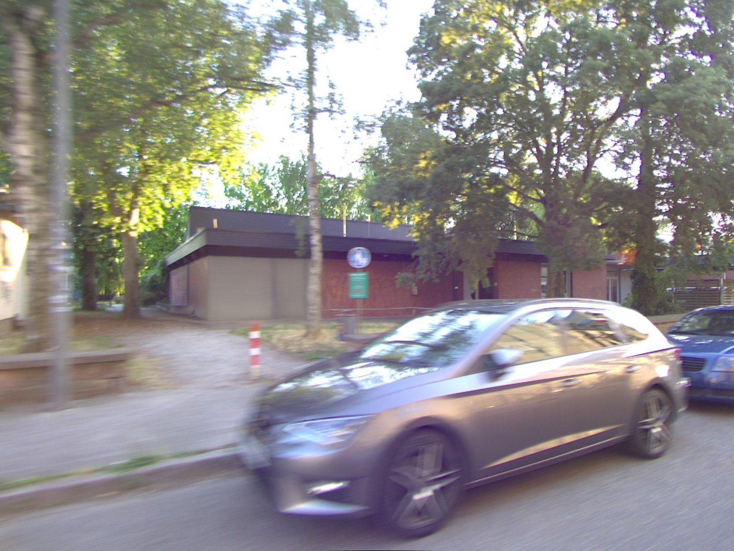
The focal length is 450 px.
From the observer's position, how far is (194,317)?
1887cm

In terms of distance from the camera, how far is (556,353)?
3.52 metres

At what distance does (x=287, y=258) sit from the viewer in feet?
71.0

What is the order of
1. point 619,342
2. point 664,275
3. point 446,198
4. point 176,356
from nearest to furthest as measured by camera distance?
point 619,342
point 176,356
point 446,198
point 664,275

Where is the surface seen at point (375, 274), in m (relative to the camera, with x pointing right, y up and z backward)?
(0.45, 0.02, -23.73)

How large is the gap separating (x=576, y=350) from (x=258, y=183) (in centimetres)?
4981

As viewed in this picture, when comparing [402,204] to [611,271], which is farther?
[611,271]

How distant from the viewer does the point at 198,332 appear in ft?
43.5

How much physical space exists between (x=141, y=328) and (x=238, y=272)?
6.75m

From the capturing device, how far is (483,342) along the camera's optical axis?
3.34m

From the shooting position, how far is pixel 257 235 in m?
19.9

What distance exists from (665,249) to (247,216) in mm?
21025

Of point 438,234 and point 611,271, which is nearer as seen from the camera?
point 438,234

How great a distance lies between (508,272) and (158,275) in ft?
83.4

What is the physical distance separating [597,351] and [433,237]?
13615 mm

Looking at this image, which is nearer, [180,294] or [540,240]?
[540,240]

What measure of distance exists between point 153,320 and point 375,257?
11.1 meters

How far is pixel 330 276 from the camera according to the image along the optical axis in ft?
73.6

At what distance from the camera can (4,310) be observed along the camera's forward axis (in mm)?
12582

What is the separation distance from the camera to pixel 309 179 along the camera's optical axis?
12041mm

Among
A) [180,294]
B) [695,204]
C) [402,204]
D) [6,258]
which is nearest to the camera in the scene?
[695,204]

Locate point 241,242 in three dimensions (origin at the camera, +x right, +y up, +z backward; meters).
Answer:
(-5.33, 1.37, -19.52)

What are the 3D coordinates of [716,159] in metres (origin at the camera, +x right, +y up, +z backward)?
(7.97, 2.54, -10.05)
